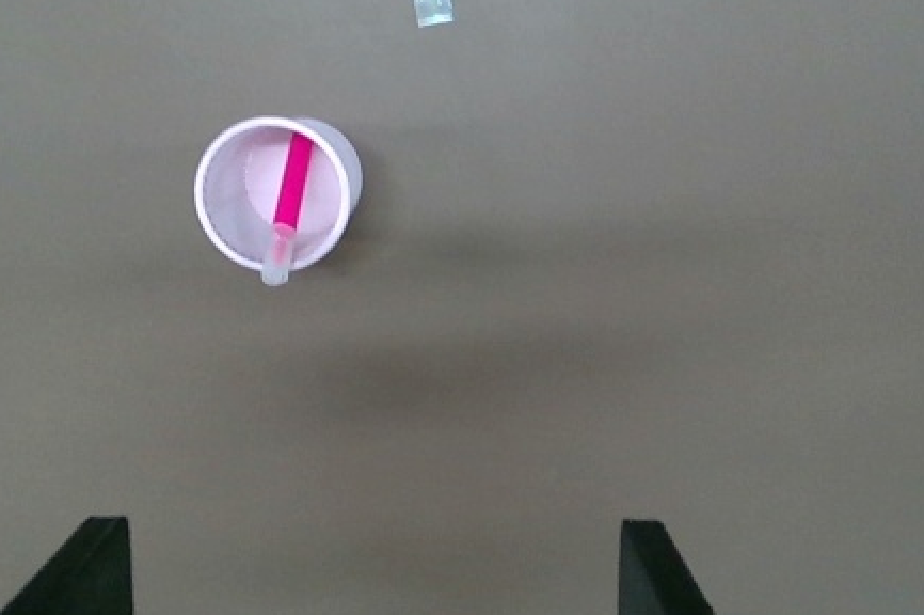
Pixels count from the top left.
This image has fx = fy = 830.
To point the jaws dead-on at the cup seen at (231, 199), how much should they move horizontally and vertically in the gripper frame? Aligning the claw with the cup seen at (231, 199) in the end effector's frame takes 11.4 centimetres to the left and 4.7 centimetres up.
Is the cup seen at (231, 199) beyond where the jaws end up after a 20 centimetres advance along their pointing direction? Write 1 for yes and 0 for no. 1
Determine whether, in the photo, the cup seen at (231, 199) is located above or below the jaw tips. The cup seen at (231, 199) appears above the jaw tips in the photo.
